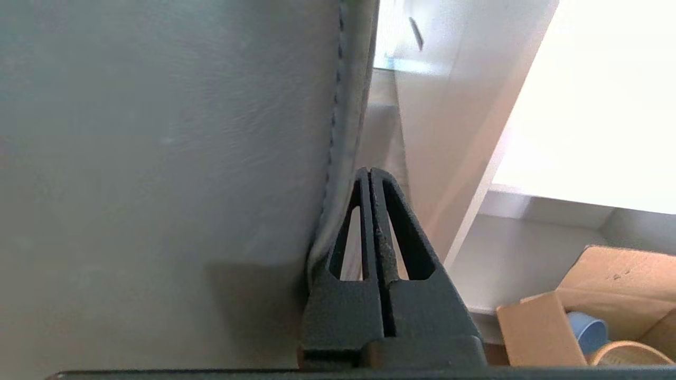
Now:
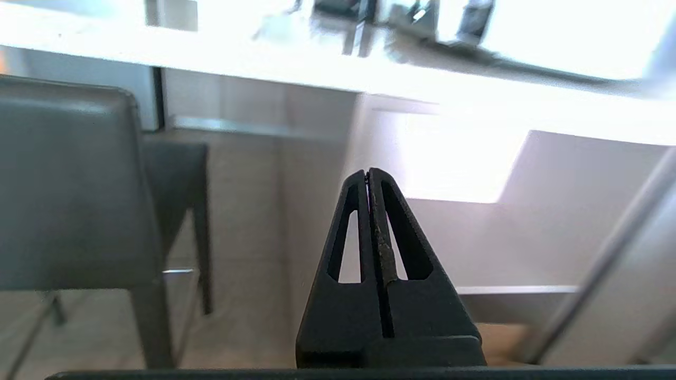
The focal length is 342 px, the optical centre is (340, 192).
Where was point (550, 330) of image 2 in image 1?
out of view
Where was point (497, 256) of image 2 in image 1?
out of view
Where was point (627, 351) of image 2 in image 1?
out of view
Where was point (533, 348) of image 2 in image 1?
out of view
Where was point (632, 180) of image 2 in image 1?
out of view
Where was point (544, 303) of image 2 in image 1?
out of view
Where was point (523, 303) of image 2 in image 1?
out of view
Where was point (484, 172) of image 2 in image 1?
out of view
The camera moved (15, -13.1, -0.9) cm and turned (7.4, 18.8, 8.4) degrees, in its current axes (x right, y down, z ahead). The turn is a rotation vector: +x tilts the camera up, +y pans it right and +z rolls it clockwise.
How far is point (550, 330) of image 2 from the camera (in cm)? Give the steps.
In image 1: out of view, so can't triangulate
Depth: about 77.4 cm
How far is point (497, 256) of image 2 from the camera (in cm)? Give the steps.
In image 1: out of view, so can't triangulate
Depth: about 74.7 cm
